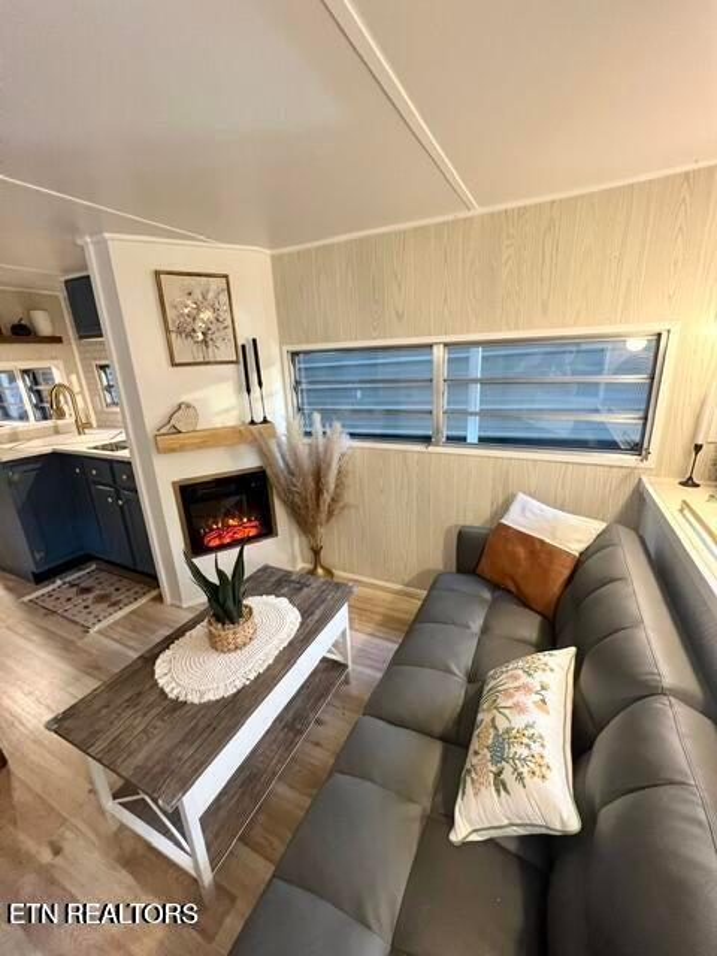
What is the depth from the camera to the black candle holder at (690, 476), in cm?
176.0
